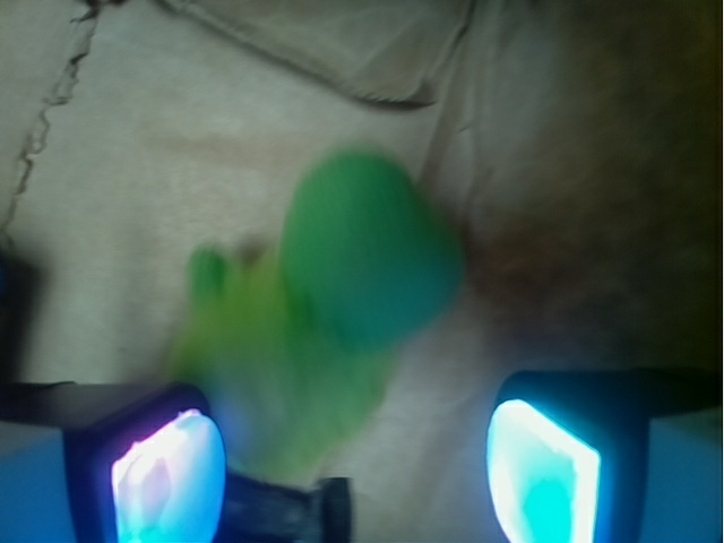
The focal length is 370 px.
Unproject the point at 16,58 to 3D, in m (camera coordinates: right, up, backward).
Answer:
(-0.082, 0.055, -0.082)

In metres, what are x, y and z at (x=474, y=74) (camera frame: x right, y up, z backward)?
(0.032, 0.050, -0.089)

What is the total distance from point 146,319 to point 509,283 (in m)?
0.093

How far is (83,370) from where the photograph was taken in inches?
3.60

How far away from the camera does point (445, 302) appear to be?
0.096 meters

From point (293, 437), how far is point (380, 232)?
0.057 meters

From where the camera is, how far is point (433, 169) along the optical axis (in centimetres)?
9.3

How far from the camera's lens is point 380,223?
91mm

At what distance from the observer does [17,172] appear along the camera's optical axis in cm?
8.5

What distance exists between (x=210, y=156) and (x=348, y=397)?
0.227ft

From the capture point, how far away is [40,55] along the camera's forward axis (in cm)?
8.2

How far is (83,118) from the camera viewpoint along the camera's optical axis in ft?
0.279

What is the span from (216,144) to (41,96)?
46 mm

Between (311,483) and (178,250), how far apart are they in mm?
72

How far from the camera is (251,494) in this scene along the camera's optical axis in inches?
3.78

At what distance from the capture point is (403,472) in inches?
3.89

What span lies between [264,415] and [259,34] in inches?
3.59

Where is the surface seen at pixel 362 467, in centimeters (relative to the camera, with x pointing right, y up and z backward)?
(0.5, -5.2, -10.1)
